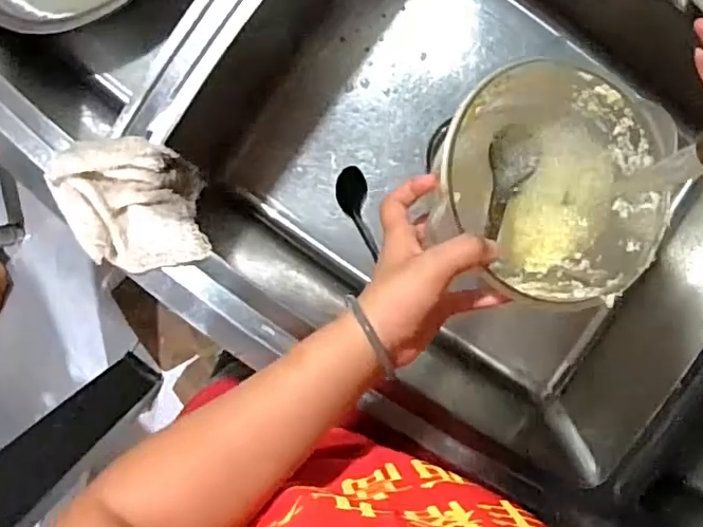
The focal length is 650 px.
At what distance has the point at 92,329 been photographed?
1.385m

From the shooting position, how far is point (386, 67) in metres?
0.746

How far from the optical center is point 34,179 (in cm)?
55.2

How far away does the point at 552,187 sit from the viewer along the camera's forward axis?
501 mm

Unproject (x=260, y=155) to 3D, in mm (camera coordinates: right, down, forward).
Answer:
(-110, -126, 765)

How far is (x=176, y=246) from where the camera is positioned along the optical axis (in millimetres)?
535

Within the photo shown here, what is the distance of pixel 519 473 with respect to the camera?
1.843 ft

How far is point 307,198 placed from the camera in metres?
0.779

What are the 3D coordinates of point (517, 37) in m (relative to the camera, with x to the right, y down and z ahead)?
(0.199, -0.277, 0.741)

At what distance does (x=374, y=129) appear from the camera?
761 millimetres

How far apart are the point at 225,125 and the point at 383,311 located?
0.436 metres

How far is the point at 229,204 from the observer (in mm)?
778

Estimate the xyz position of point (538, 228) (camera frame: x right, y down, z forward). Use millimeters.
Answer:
(150, -27, 506)
